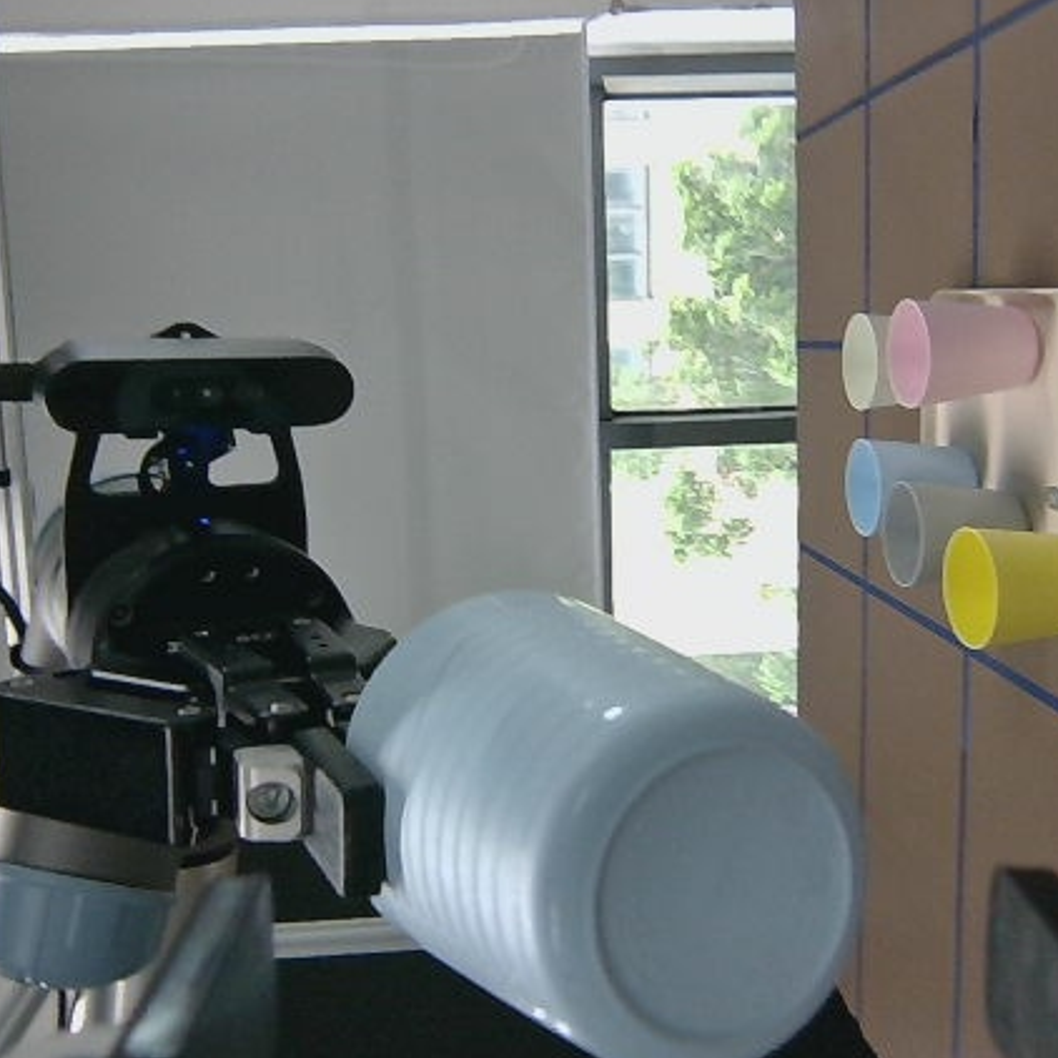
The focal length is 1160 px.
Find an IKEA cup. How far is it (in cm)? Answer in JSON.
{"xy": [623, 841], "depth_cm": 18.8}
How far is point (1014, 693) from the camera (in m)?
0.861
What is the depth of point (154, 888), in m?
0.372
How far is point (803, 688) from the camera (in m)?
1.435
